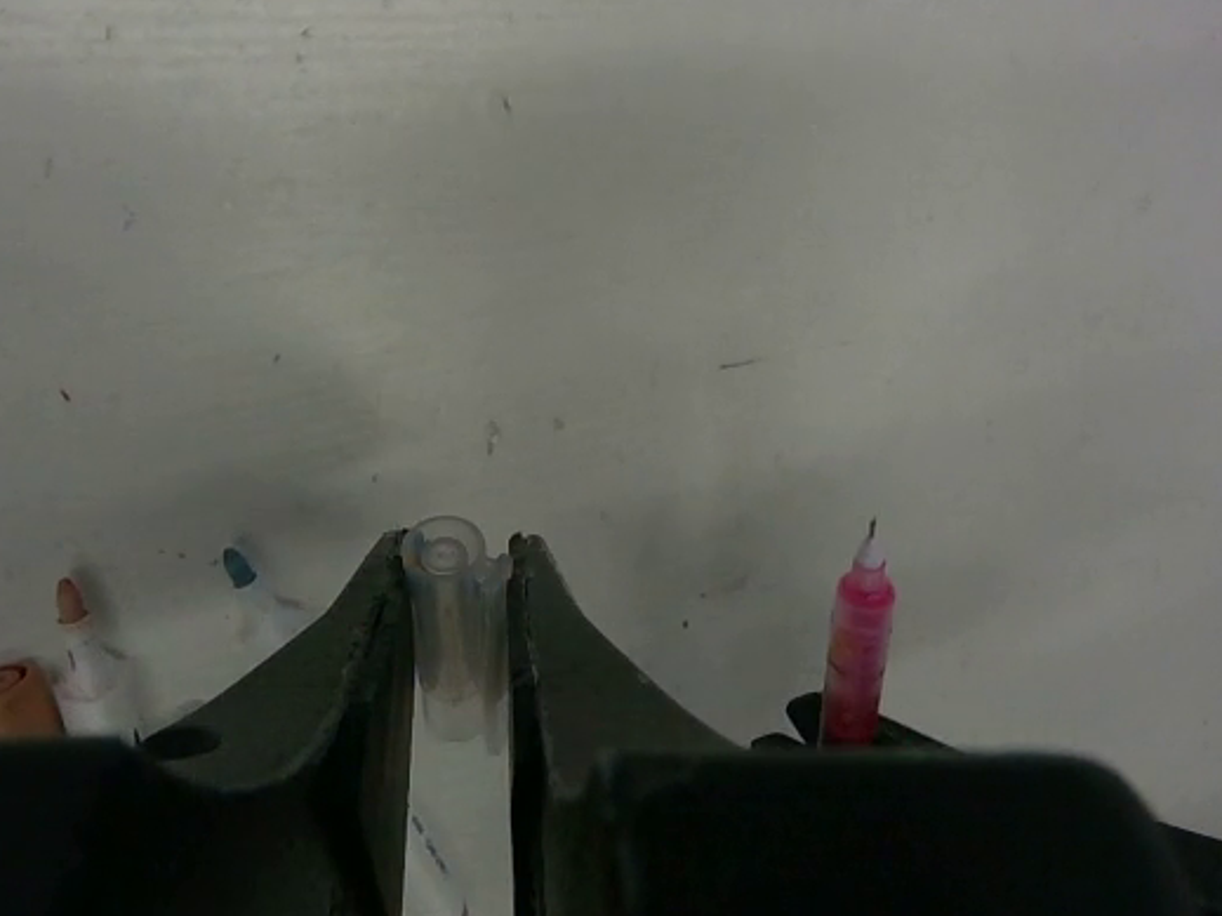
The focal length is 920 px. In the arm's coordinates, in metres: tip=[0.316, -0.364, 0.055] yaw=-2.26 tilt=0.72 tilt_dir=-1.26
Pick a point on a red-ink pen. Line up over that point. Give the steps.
Red-ink pen: at (862, 594)
Spot straight below the gripper: (399, 472)
Offset right in the image ≈ 0.057 m
Offset up in the image ≈ -0.008 m
Image right, in the arm's axes = (cos(yaw), sin(yaw)) = (cos(-2.26), sin(-2.26)) = (-0.636, -0.772)
Image up, in the arm's axes = (-sin(yaw), cos(yaw)) = (0.772, -0.636)
Move = offset right × image right + offset up × image up = 0.057 × (-0.636, -0.772) + (-0.008) × (0.772, -0.636) = (-0.042, -0.039) m
Target = tip + move = (0.316, -0.364) + (-0.042, -0.039) = (0.274, -0.403) m
Length of the move = √((-0.042)² + (-0.039)²) = 0.057 m
Already lined up (within 0.02 m)? 0.057 ≥ 0.02, so no
